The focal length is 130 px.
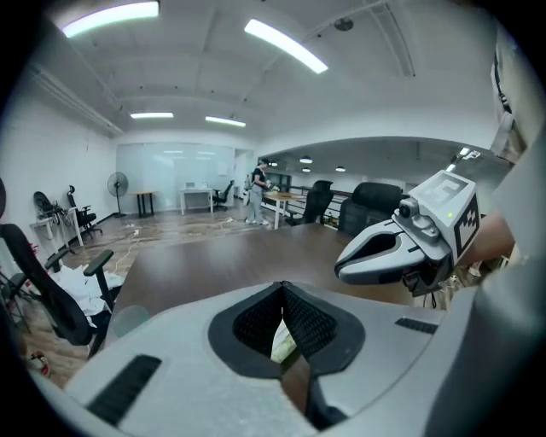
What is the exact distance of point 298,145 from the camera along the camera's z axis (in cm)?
331.1

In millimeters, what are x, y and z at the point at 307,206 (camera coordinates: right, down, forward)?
(410, -176, 1770)

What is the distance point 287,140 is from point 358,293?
4.207 meters

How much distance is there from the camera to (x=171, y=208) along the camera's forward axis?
3775 millimetres

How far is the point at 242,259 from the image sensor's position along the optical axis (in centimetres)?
50.2

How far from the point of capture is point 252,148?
4.801 m

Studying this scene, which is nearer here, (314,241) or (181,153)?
(314,241)

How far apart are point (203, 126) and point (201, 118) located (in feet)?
1.095

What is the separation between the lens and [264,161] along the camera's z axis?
2.890m

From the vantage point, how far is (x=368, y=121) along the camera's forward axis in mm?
1793

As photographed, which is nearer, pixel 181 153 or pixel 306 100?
pixel 306 100

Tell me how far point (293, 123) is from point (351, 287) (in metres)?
4.190

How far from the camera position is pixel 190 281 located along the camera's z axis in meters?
0.345

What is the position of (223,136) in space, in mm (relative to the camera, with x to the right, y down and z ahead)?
(-1997, -3022, 4101)

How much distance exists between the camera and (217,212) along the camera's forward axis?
3.954 meters

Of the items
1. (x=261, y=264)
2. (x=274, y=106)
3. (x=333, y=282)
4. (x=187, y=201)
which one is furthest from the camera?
(x=187, y=201)

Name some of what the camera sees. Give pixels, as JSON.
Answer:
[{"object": "pack", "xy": [281, 341]}]

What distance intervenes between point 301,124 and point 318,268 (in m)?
3.817
